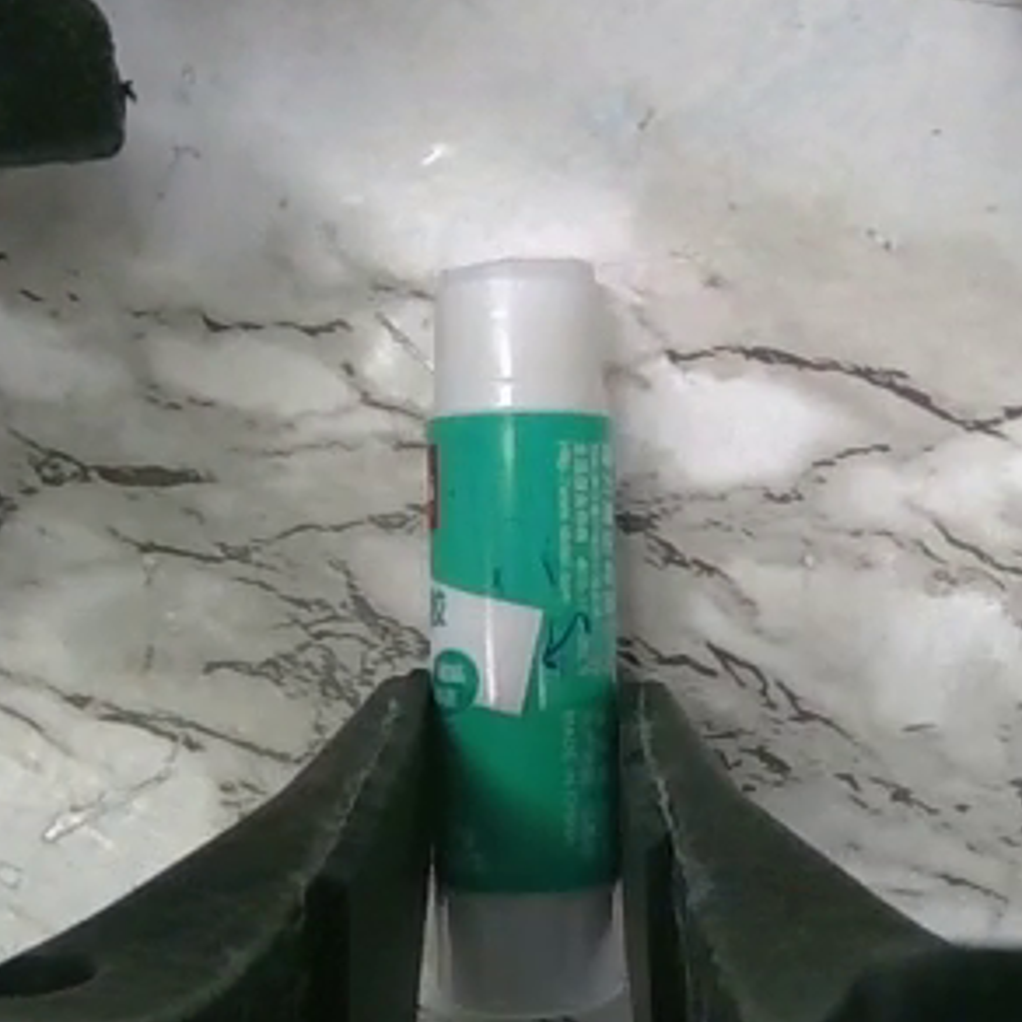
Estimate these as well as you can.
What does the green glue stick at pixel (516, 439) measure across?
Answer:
0.018 m
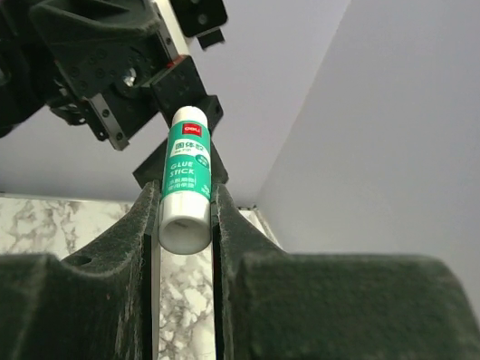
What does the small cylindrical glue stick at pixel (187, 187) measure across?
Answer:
0.018 m
